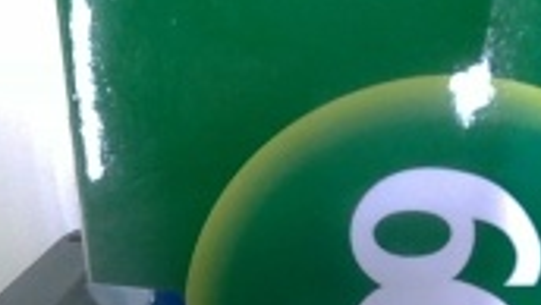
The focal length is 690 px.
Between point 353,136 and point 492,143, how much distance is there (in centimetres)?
1.4

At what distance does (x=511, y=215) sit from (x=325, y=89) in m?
0.024

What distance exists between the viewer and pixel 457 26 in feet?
0.220

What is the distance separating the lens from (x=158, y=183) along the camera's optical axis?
7.5cm

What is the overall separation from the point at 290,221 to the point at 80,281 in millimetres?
26

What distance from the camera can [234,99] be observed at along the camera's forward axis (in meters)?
0.072

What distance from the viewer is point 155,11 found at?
0.071 meters

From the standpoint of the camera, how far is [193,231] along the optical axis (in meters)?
0.075

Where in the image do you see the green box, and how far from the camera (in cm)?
(441, 243), 7.1 cm

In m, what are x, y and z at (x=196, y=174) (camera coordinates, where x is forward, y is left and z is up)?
(0.074, 0.008, -0.002)

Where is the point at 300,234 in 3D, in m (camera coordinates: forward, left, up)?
(0.073, -0.003, -0.009)

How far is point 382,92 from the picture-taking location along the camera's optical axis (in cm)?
6.9

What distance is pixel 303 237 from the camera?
7.3 centimetres

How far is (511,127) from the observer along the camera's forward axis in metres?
0.068
